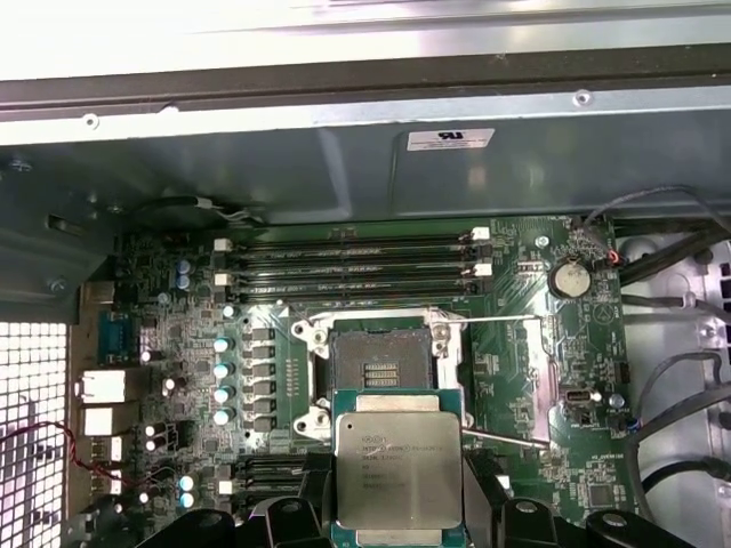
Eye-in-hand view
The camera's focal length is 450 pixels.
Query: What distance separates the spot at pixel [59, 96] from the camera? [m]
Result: 0.127 metres.
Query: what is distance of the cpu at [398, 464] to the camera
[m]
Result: 0.147 metres.
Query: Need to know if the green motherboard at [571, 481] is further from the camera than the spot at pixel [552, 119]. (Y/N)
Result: Y.
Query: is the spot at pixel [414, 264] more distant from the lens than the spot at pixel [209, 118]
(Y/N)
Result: Y.
